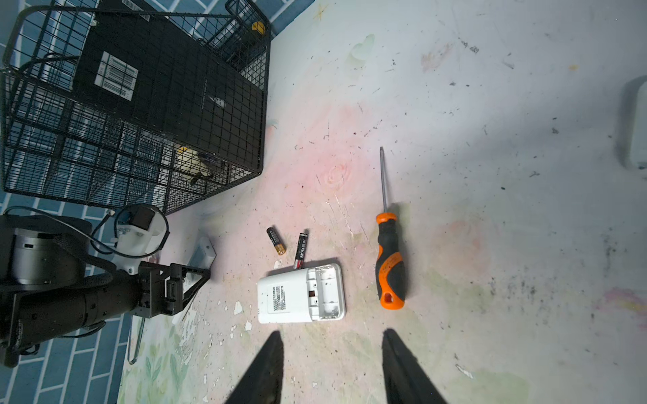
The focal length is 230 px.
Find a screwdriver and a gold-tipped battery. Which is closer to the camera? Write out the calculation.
Screwdriver: pixel (389, 265), depth ≈ 19.7 cm
Gold-tipped battery: pixel (273, 234), depth ≈ 31.9 cm
Depths: 19.7 < 31.9
Closer: screwdriver
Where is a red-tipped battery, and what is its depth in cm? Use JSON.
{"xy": [302, 243], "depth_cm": 28.4}
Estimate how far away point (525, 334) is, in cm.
15.6
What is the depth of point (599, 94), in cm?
15.7
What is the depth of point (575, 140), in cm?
15.9
